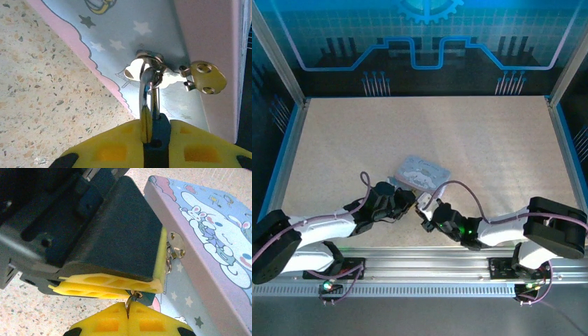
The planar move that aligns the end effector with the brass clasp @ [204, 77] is 1.8 cm right and 2.9 cm up.
